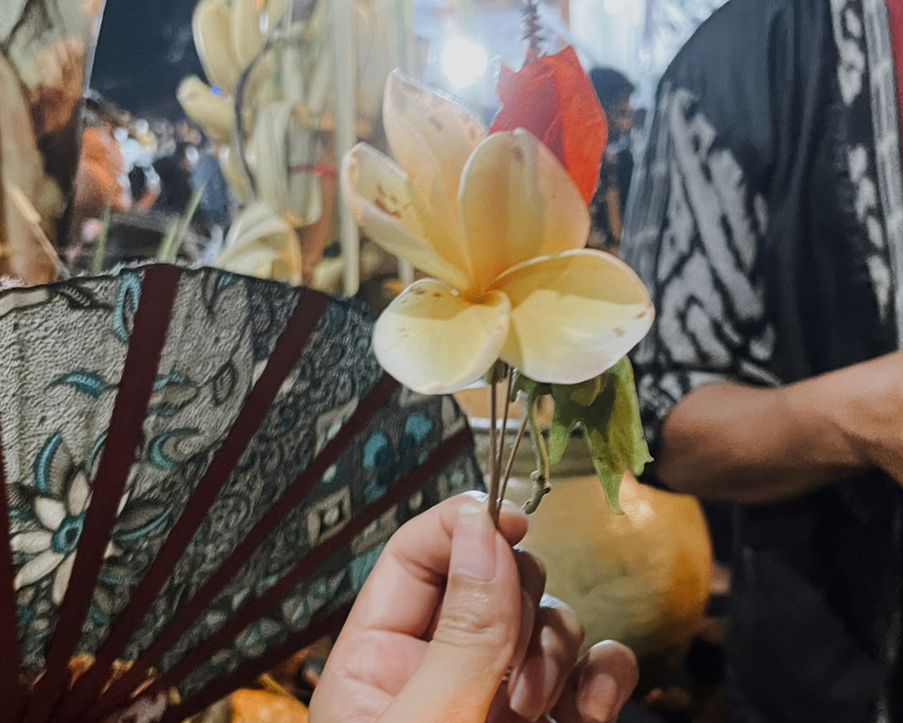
> What would a ruler say the white frangipani petal at pixel (433,155) is, lengthwise? Measure in centimeters. Roughly is fine. Say it as you would aloud.
Five centimetres
> Determine the physical width of the frangipani flower at pixel (486,254). Measure in centimeters. Roughly is fine. Say it as you would aloud.
Eight centimetres
> What is the direct line distance between the frangipani flower at pixel (486,254) and the white frangipani petal at pixel (433,155)? Measure in centimeters. Roughly is fine. Say it as you would aloud.
Three centimetres
